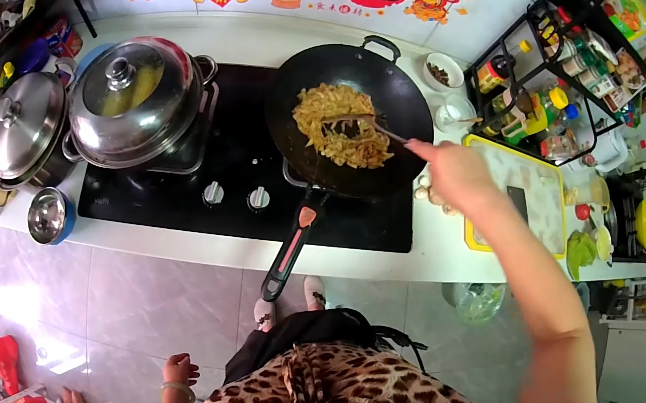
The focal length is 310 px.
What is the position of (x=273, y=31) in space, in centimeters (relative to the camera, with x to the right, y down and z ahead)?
(-12.2, -44.3, 69.4)

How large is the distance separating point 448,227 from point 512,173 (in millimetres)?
302

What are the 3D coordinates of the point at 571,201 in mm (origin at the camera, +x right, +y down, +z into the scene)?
(858, -16, 791)

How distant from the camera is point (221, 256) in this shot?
1.896ft

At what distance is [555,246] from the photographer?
0.72 meters

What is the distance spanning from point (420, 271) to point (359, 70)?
0.45m

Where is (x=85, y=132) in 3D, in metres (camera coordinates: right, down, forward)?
(-0.402, -0.125, 0.395)

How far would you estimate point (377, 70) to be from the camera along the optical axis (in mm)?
596

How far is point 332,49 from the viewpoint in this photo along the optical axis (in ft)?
1.91

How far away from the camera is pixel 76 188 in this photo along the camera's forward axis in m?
0.51

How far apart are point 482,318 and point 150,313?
128.6 centimetres

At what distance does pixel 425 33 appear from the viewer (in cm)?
68.0

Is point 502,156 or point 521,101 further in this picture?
point 502,156

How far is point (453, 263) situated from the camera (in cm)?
64.6

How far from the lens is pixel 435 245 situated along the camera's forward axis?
2.130ft

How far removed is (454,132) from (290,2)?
20.54 inches

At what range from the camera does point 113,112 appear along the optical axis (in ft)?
1.59

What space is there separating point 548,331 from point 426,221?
1.349 ft

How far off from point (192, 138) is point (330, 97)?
0.992 feet
